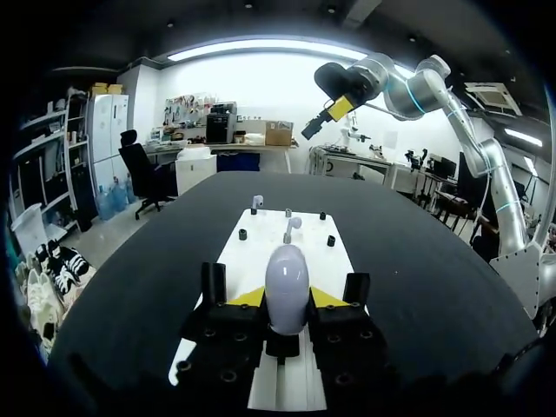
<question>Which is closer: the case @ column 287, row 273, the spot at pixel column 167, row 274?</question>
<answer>The case @ column 287, row 273, it seems.</answer>
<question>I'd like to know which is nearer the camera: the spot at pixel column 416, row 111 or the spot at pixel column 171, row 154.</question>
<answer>The spot at pixel column 416, row 111 sits closer.</answer>
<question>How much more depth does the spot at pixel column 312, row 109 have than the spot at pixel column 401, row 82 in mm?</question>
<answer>That's about 2309 millimeters.</answer>
